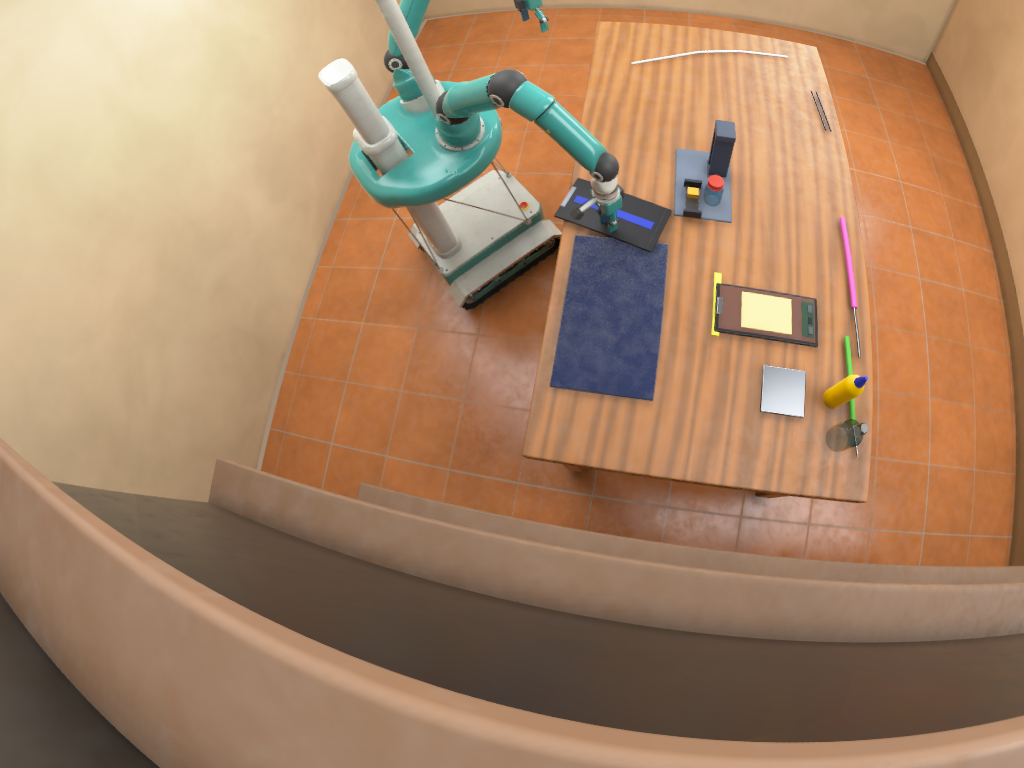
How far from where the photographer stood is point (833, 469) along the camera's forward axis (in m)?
1.005

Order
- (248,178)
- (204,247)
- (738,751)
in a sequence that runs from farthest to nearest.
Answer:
1. (248,178)
2. (204,247)
3. (738,751)

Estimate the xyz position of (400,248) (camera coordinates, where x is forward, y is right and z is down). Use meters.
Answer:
(2.349, -0.562, -0.683)

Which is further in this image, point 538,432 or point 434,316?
point 434,316

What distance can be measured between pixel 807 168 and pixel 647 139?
20.46 inches

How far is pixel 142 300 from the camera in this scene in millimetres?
1443

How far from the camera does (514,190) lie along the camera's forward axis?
2.037m

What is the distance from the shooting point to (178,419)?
5.554ft

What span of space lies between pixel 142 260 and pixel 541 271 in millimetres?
1680

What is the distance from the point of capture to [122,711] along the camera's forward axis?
11.4cm

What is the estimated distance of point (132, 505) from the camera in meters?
0.479

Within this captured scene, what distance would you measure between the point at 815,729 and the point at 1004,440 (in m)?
2.460

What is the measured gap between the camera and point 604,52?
1491 millimetres

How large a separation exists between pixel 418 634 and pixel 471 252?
1800 mm

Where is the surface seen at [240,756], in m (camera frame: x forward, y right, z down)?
(0.102, -0.084, 0.115)

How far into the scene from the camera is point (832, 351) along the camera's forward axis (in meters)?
1.075

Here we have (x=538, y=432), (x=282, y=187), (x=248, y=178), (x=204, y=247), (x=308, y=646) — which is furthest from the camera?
(x=282, y=187)

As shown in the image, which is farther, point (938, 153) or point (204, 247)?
point (938, 153)

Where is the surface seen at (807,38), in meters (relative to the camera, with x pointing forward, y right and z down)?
(2.227, 1.955, -2.286)

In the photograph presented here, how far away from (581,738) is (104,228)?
6.301 feet

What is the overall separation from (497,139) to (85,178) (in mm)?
1423

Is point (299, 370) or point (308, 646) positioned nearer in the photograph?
point (308, 646)

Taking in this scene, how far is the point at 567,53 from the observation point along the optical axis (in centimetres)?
251.6
